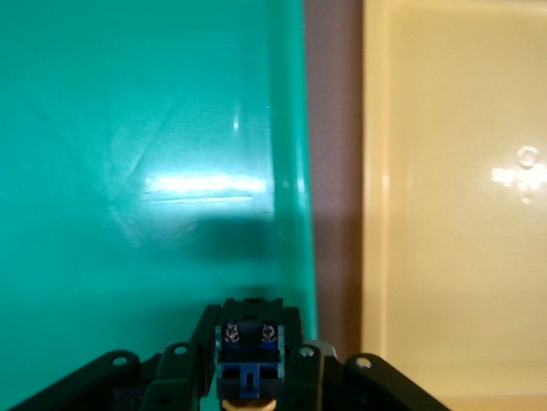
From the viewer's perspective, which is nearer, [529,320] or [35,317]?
[35,317]

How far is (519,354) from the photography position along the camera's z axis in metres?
0.24

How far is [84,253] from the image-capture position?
211 mm

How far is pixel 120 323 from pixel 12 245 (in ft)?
0.27

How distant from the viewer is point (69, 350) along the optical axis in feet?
0.69

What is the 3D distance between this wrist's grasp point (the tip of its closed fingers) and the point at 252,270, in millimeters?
60

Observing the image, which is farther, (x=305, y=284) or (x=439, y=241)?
(x=439, y=241)

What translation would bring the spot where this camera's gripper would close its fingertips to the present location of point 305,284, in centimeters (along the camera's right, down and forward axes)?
(2.9, -1.2, 4.2)

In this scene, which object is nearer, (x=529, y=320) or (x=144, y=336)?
(x=144, y=336)

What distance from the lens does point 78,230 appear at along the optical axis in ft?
0.69

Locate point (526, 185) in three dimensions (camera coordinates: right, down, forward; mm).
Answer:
(184, -16, 239)

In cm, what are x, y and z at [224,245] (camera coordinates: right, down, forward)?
(-3.4, 2.5, 22.0)

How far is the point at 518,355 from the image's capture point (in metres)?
0.24

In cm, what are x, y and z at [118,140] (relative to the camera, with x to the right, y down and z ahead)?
(-10.2, -4.3, 21.4)

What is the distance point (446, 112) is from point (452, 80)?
0.078 ft

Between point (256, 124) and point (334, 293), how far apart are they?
0.413 feet

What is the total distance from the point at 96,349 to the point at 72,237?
0.07 meters

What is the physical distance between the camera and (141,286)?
8.45 inches

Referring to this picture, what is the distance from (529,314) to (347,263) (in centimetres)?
14.3

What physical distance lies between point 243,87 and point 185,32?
0.172 ft

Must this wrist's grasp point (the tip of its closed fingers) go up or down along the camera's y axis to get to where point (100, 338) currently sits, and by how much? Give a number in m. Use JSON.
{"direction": "down", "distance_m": 0.025}

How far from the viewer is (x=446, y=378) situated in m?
0.23

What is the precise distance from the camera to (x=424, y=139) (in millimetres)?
232

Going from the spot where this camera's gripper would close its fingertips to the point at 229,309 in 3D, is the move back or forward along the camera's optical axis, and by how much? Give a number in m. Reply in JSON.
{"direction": "back", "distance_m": 0.019}

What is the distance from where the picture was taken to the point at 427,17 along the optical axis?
0.762 ft
